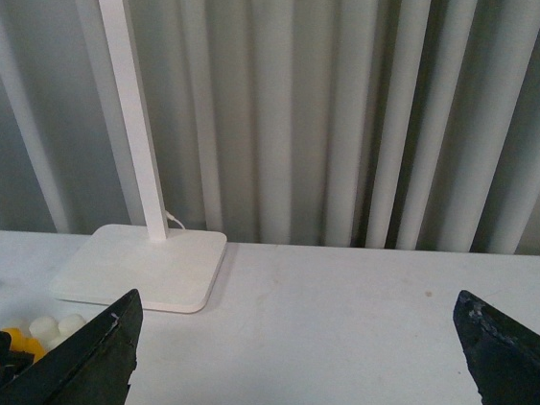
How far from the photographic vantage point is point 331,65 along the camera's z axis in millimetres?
527

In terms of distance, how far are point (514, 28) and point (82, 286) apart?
0.62m

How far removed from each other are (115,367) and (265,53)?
19.37 inches

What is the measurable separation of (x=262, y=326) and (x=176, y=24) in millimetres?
414

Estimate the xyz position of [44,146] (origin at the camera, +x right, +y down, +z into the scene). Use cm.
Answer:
(-37.1, -9.3, 61.8)

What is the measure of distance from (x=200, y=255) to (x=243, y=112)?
0.728 feet

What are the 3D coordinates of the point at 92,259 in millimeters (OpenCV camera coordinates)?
(-262, 84, 553)

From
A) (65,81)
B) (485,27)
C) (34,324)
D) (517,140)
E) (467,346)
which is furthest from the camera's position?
(65,81)

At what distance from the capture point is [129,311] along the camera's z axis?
3.46 inches

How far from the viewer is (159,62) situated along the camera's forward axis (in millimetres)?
547

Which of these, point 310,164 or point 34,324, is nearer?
point 34,324

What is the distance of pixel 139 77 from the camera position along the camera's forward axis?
1.520ft

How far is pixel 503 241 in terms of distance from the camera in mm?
595

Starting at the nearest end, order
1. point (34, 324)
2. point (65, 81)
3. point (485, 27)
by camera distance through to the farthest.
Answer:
point (34, 324) < point (485, 27) < point (65, 81)

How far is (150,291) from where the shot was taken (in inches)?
19.43

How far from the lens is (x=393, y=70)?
0.49 meters

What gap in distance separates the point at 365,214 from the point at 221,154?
256 mm

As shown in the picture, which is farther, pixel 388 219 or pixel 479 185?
pixel 388 219

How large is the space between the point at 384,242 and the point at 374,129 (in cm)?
18.8

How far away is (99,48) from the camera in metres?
0.53

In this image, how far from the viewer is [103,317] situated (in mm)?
83

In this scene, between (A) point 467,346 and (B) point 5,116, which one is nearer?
(A) point 467,346

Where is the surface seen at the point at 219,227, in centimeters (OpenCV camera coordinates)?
(-8.8, 4.4, 66.0)
